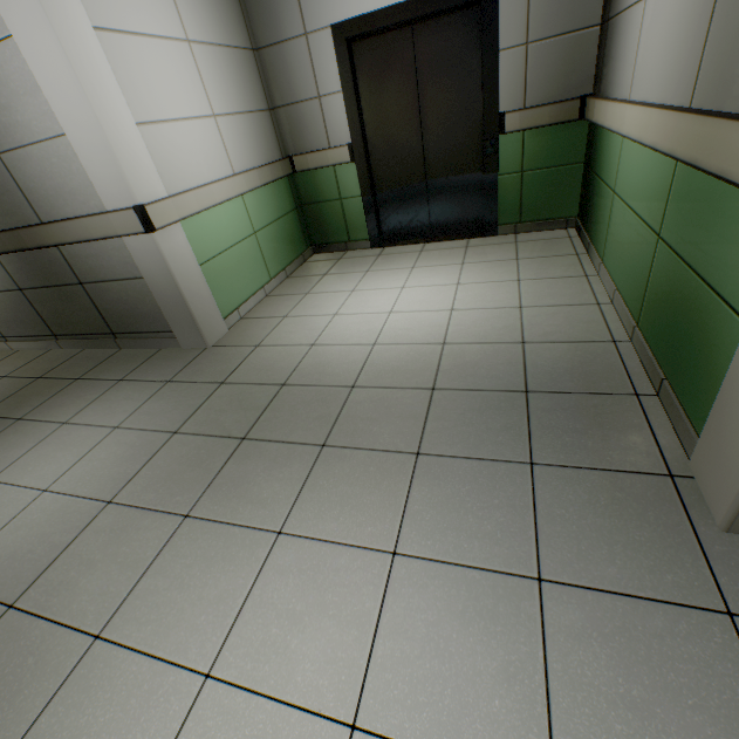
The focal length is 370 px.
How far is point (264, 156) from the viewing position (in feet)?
12.9

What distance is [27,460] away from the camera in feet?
7.65

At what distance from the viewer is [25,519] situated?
1916mm

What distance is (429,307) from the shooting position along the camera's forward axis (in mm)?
3054

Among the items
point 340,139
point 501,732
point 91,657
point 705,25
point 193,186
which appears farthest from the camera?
point 340,139

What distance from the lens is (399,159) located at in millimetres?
4149

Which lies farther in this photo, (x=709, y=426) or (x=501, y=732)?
(x=709, y=426)

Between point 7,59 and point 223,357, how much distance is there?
7.07 ft

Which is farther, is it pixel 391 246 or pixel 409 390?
pixel 391 246

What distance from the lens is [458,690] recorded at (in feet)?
3.44

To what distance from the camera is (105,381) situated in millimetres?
3037

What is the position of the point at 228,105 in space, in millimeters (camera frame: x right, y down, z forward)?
(-1284, -2407, 3434)

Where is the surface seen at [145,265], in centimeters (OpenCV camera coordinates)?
(-170, -79, 285)

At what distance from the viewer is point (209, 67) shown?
3198mm

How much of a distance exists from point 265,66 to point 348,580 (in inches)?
187

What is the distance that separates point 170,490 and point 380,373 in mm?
1332

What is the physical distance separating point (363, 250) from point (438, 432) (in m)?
3.39

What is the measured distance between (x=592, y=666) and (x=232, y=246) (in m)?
3.68

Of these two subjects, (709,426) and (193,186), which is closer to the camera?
(709,426)

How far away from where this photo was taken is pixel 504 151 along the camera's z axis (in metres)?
3.75

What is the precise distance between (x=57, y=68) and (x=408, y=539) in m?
3.17

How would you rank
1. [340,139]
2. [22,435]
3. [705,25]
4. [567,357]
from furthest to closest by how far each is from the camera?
[340,139] > [22,435] > [567,357] > [705,25]

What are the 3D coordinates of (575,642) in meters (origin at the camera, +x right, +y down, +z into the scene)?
(0.60, 0.80, 1.09)
